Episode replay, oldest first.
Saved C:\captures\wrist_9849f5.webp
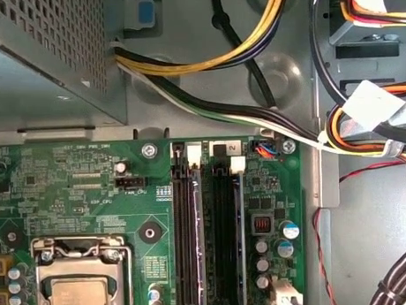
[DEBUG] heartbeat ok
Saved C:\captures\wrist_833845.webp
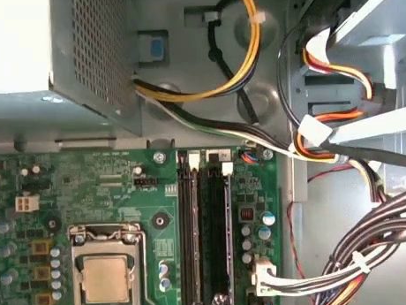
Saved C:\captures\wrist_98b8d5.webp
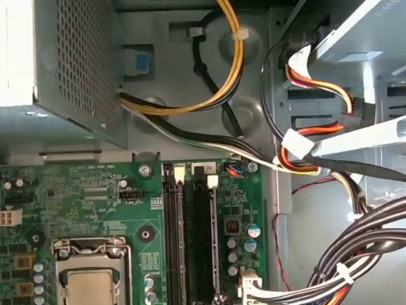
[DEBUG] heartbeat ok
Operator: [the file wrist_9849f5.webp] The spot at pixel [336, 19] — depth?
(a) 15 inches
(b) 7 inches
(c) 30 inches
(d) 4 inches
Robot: b
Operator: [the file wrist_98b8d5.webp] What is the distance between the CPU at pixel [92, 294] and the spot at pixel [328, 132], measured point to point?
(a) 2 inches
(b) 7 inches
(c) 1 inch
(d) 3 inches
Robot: b
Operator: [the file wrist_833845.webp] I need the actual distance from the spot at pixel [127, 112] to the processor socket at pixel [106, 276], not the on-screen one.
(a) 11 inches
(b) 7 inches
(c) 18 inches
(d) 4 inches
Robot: d
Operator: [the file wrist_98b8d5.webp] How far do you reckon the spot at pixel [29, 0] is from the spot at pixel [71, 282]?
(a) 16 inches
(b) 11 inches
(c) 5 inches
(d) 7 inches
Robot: d
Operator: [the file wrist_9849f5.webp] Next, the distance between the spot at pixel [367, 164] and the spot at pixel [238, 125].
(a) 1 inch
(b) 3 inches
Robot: b
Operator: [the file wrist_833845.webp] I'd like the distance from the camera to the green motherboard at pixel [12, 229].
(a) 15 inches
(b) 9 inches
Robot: b
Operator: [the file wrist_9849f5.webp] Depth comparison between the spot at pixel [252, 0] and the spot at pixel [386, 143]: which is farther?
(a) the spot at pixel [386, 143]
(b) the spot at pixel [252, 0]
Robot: b
